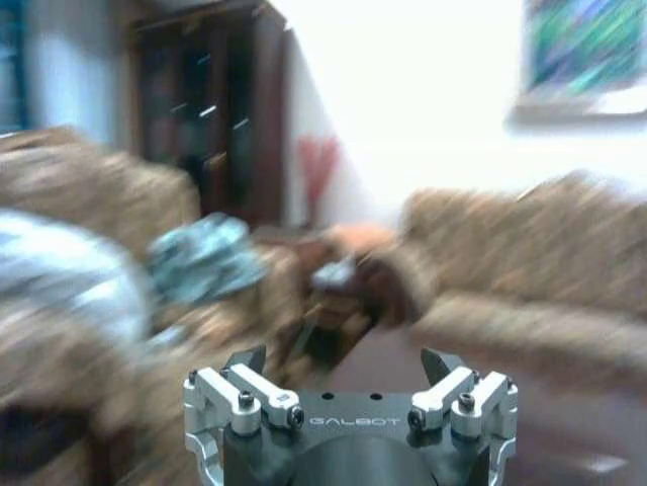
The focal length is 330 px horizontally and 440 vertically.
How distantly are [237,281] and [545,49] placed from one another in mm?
2286

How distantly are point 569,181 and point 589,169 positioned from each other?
0.28 meters

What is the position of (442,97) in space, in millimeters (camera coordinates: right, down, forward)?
(865, -833, 2467)

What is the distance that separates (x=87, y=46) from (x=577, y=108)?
12.841ft

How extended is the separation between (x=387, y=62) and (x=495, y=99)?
2.752ft

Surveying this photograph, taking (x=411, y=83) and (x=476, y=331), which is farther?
(x=411, y=83)

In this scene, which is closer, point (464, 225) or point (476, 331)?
point (476, 331)

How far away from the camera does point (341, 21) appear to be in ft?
9.07

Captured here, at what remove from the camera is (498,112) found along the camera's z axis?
231.6cm

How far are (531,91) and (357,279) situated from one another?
1.54 metres

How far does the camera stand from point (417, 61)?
8.294 ft

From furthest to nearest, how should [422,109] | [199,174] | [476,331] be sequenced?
[199,174] → [422,109] → [476,331]

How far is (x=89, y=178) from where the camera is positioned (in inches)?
49.09

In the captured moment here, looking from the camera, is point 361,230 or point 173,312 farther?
point 361,230

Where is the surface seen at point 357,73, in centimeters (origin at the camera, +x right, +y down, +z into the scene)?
(25.0, -107.2, 273.2)

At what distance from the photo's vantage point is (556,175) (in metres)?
2.14

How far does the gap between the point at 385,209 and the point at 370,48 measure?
988 mm

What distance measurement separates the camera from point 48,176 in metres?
1.14

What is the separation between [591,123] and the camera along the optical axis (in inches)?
82.64

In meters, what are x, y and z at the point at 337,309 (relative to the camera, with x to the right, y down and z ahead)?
(0.061, 0.296, 2.045)

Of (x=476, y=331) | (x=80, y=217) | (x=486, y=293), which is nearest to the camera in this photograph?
(x=80, y=217)

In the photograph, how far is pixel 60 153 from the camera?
1.17m

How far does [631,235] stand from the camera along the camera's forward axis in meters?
1.81
